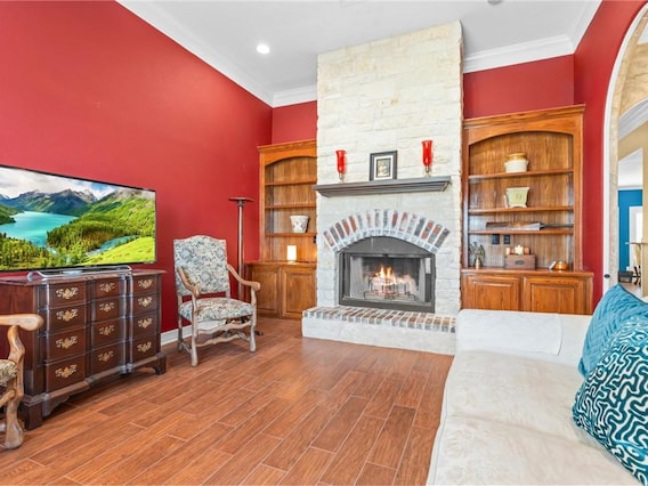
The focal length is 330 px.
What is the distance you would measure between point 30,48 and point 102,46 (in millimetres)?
568

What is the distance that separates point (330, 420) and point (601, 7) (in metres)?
3.82

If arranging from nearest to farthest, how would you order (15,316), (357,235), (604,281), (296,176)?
(15,316) → (604,281) → (357,235) → (296,176)

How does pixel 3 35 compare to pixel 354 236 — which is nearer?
pixel 3 35

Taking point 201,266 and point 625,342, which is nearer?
point 625,342

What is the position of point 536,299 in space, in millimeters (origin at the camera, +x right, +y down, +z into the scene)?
(2048, 542, 3060)

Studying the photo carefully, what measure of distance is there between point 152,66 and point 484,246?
395 centimetres

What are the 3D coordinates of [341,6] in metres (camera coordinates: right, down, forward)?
(0.17, -2.20, 3.04)

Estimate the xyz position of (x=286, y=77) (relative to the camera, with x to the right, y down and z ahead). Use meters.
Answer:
(-0.49, -2.22, 4.41)

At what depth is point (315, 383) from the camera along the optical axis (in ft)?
7.72

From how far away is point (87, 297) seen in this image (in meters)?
2.12

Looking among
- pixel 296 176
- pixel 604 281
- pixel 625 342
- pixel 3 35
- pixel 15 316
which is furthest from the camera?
pixel 296 176

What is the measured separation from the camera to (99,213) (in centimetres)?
256

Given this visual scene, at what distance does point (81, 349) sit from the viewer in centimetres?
208

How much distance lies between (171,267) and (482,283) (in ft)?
10.4

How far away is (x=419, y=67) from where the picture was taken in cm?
340

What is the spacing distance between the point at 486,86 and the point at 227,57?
10.1 ft

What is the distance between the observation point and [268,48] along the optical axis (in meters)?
3.76

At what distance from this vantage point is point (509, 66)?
146 inches

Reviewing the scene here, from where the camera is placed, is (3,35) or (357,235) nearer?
(3,35)

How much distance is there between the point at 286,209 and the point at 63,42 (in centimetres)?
289

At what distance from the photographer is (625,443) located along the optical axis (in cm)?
78

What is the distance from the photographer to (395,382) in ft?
7.71
